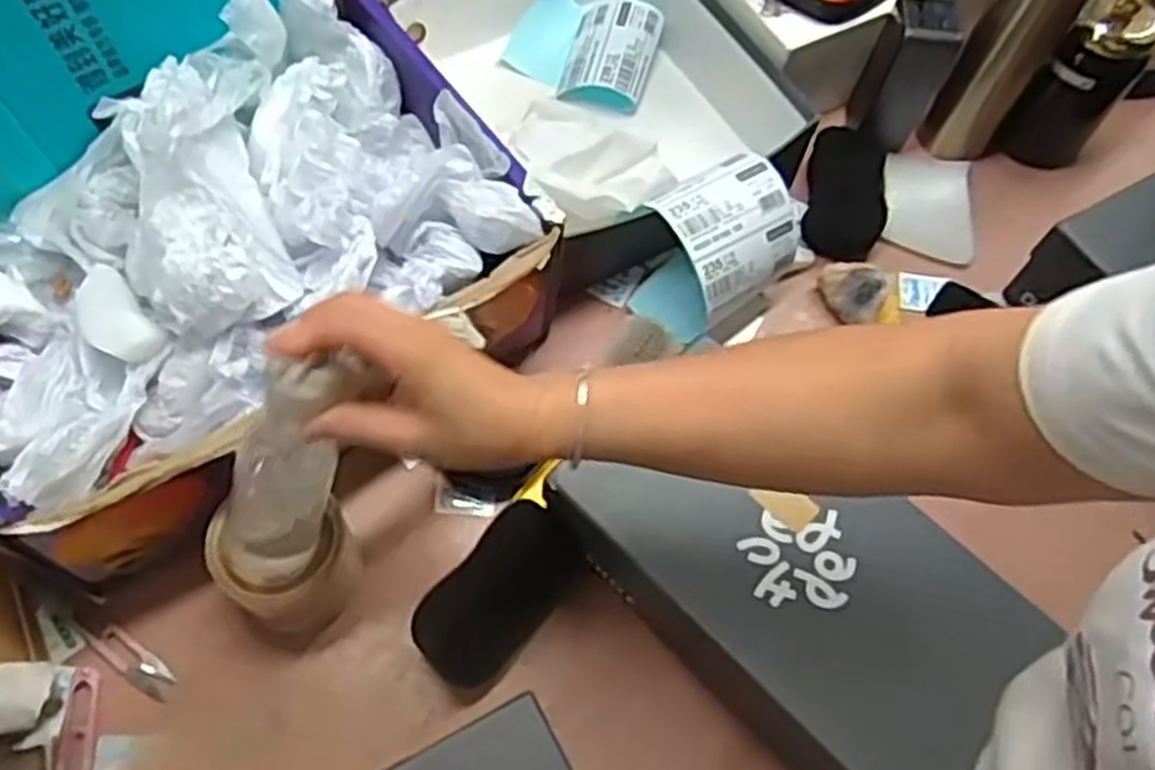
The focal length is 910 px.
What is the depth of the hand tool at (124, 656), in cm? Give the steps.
Opposite edges: (76, 606), (170, 696)
Actual size across the line of sight ~ 9.1 cm
Size in the image = sqrt((170 - 76)**2 + (696 - 606)**2) = 130 px
Distance from the camera = focal length * actual size / size in the image = 910 * 9.1 / 130 = 63.7 cm
